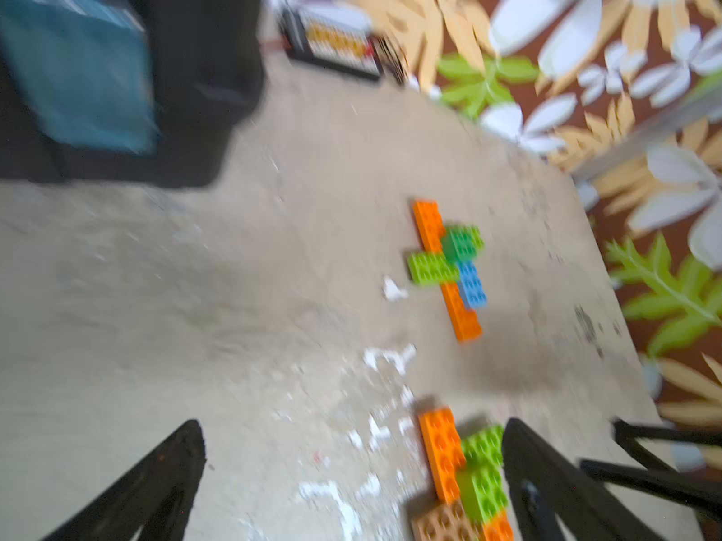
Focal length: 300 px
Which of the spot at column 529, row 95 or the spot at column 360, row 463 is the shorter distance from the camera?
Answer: the spot at column 360, row 463
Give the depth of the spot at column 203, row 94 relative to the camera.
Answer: around 6.1 inches
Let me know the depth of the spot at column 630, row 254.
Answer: around 25.7 inches
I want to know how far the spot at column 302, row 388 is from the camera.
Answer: around 9.5 inches
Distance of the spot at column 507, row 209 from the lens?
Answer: around 19.8 inches
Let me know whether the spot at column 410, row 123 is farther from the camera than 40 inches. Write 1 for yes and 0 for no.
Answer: 0
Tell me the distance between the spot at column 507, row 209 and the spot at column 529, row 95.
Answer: around 8.8 inches
